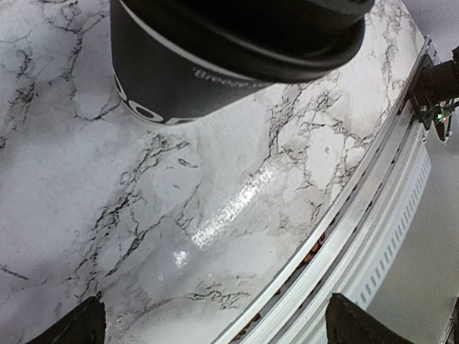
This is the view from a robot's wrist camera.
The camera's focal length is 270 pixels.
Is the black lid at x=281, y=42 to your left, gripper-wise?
No
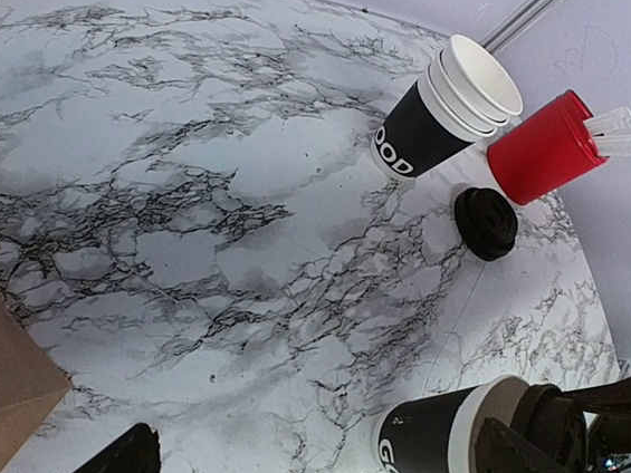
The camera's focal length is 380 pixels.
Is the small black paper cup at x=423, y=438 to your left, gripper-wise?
No
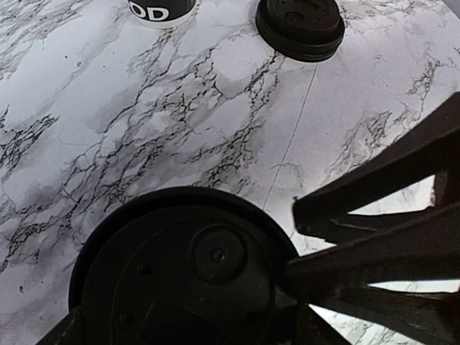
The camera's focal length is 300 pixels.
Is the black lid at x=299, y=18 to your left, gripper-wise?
No
